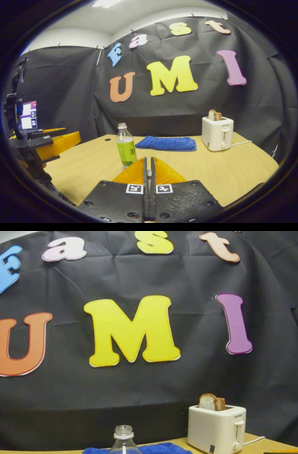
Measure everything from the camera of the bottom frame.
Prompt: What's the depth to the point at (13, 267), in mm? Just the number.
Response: 730

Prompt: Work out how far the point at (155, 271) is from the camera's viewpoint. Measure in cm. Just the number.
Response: 82.4

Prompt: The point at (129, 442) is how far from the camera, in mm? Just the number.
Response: 239

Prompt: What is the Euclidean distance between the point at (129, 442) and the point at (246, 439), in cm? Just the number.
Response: 56.6

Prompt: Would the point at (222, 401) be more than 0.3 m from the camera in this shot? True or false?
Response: true

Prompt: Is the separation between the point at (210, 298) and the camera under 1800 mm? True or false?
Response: true

